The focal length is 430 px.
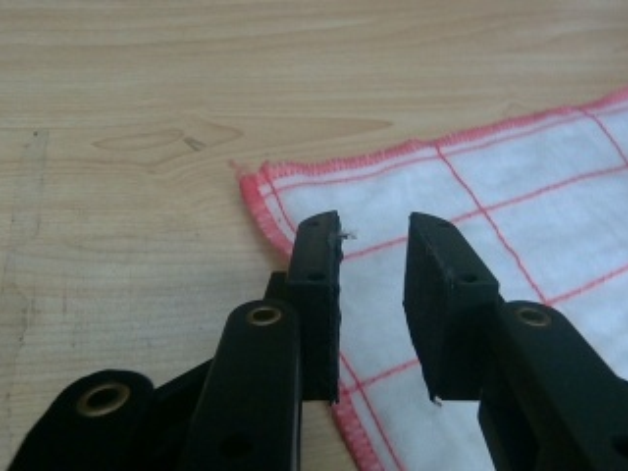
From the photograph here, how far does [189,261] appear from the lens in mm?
161

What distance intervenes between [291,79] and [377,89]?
0.04m

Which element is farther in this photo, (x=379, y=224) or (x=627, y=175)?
(x=627, y=175)

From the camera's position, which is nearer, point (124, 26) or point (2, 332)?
point (2, 332)

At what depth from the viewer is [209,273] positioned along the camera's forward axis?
0.523ft

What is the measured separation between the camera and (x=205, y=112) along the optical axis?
0.20m

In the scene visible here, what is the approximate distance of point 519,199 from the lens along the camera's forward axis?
19.2cm

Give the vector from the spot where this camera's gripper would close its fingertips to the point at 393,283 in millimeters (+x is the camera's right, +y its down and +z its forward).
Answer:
(16, 11, 52)

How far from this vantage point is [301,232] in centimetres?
9.9

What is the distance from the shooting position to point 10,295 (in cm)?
14.9

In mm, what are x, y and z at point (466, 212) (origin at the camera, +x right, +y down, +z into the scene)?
(67, -10, 185)

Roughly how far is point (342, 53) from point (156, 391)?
0.21 meters

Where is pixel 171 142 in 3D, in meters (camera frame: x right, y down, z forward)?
(-0.062, -0.041, 0.188)

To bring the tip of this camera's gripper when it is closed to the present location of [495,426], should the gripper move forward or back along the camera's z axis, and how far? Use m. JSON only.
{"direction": "back", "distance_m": 0.044}

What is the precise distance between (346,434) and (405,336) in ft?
0.13

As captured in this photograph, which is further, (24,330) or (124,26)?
(124,26)

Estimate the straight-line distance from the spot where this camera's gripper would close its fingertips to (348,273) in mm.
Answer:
53

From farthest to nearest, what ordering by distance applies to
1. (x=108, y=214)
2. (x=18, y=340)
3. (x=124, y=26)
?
(x=124, y=26)
(x=108, y=214)
(x=18, y=340)

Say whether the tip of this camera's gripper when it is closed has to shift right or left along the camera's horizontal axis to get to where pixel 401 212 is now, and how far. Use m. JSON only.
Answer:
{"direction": "right", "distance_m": 0.023}

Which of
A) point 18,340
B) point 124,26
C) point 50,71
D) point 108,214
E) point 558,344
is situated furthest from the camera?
point 124,26

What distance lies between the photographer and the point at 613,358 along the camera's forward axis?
0.516 ft

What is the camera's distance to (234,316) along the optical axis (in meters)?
0.07

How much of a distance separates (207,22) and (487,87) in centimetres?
15.7

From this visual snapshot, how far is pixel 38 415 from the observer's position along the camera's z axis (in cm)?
13.1

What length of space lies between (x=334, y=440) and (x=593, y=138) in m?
0.20

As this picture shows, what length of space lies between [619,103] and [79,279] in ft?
0.94

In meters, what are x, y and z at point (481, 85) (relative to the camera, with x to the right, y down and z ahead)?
(0.093, -0.083, 0.231)
